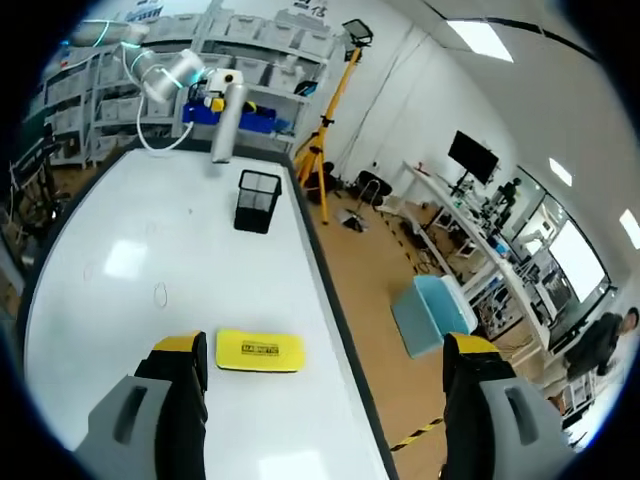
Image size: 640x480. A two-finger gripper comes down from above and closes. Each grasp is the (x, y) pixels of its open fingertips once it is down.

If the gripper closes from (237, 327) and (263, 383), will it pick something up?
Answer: Yes

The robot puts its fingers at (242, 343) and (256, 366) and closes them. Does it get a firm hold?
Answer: No

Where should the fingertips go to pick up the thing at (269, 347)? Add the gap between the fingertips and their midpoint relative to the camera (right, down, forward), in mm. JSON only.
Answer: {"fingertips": [[258, 331], [260, 381]], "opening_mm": 70, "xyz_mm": [-85, 143, 235]}

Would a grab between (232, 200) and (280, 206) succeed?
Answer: Yes

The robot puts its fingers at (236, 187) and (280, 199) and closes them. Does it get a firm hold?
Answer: Yes

